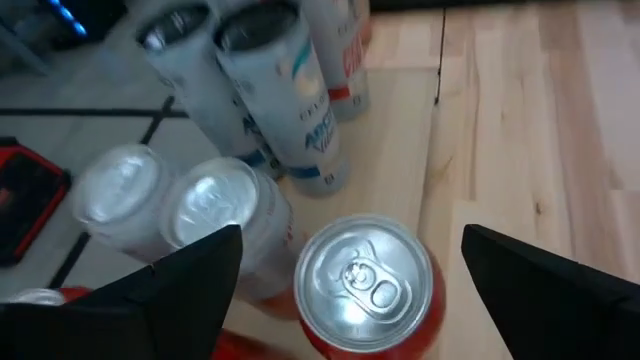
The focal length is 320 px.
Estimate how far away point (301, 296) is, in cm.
13.4
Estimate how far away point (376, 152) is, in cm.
31.2
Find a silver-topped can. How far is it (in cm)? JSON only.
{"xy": [267, 59], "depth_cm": 18.1}
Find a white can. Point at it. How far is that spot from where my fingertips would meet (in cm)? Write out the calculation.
Where the fingertips would meet: at (353, 240), depth ~ 11.0 cm
White can: at (121, 188), depth ~ 18.6 cm
Forward = object depth - fingertip depth = 18.6 - 11.0 = 7.6 cm
Right of the fingertips ~ -12.7 cm
Down from the fingertips ~ -1.6 cm
Distance = sqrt(forward**2 + right**2 + down**2) = sqrt(7.6**2 + (-12.7)**2 + (-1.6)**2) = 14.9 cm
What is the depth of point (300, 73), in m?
0.20
